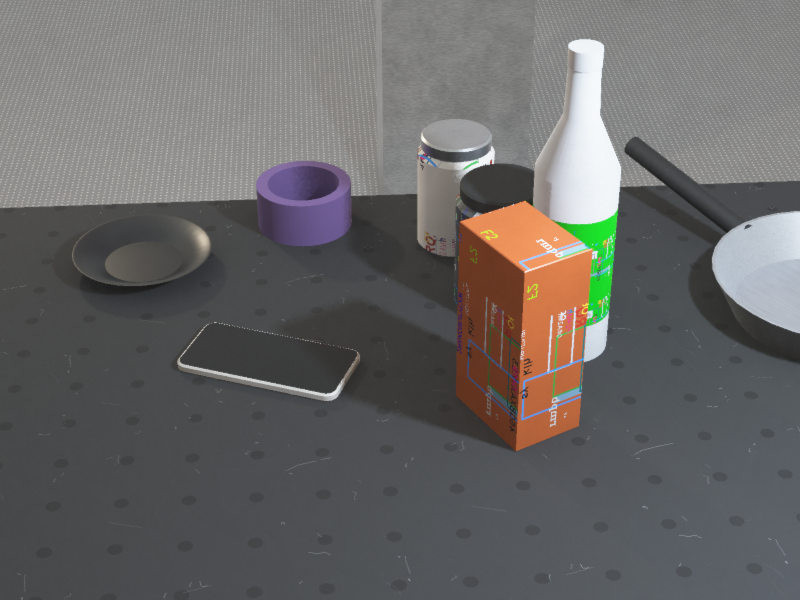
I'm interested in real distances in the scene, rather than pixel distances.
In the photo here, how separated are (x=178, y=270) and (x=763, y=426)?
598mm

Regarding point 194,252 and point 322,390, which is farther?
point 194,252

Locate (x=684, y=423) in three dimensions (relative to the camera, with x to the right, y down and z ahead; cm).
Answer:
(25.0, 10.9, 133.0)

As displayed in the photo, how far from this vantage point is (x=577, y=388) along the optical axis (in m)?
1.301

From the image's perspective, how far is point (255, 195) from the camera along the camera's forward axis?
3.214 m

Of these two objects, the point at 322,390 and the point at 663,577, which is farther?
the point at 322,390

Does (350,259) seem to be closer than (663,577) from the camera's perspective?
No

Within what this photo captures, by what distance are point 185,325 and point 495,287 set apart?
1.182 feet

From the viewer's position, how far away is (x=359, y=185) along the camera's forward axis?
3.250 meters

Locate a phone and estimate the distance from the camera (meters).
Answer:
[270,361], 1.397 meters

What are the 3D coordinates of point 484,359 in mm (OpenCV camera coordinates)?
(73, 51, 1298)

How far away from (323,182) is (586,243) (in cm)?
39.8

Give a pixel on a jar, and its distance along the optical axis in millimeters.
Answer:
[443, 175], 1507 millimeters

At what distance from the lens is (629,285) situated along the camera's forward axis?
152.0cm

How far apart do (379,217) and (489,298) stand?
39.8 centimetres

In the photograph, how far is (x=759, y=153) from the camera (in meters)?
3.368

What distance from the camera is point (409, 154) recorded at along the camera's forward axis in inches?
119.75

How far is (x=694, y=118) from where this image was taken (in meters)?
3.516

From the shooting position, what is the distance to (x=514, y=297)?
122.3cm
